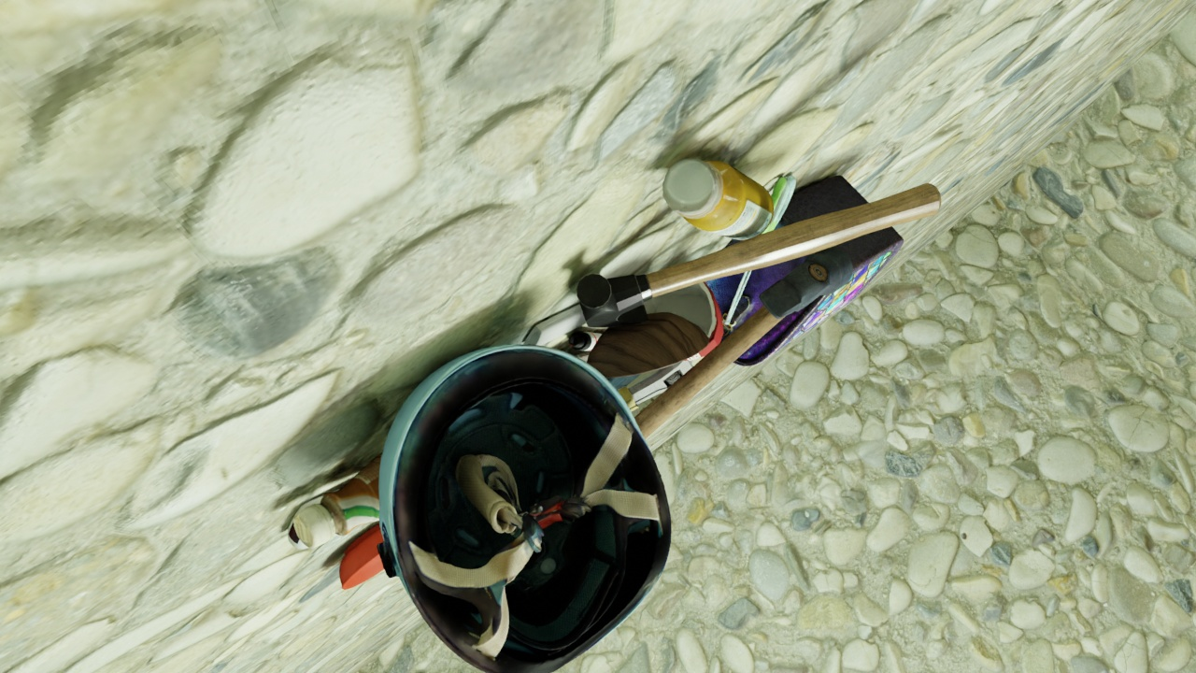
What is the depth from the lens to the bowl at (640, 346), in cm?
80.2
